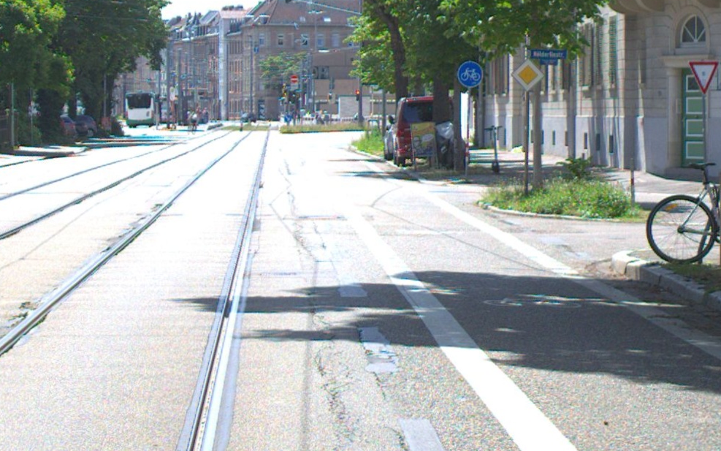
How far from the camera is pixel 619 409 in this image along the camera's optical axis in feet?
41.0

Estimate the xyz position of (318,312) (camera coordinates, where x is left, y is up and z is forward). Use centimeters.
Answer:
(30, -62, 1803)

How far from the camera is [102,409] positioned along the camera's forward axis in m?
12.2

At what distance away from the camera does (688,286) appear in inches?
852

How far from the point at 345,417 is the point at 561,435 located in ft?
3.86

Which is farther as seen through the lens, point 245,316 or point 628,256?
point 628,256

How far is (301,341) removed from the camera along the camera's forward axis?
627 inches

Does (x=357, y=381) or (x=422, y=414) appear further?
(x=357, y=381)

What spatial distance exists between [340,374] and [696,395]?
2.01 meters

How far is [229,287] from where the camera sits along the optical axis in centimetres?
2042

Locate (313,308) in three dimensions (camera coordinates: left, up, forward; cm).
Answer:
(35, -60, 1833)

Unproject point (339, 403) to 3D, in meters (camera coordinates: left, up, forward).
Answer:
(0.11, -0.88, 12.52)

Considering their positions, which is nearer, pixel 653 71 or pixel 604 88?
pixel 653 71

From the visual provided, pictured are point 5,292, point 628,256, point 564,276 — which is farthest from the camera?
point 628,256

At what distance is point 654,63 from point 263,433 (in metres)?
51.0

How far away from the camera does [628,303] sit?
64.6 ft

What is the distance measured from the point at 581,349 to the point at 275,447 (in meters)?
4.98

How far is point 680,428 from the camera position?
11845 mm

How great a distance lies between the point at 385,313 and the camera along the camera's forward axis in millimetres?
18021

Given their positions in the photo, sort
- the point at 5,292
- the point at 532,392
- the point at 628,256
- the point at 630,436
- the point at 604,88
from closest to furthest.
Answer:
the point at 630,436, the point at 532,392, the point at 5,292, the point at 628,256, the point at 604,88

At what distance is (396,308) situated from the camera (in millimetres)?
18312

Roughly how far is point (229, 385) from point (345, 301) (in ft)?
17.5

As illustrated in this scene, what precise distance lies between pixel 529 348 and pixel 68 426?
4.74 m
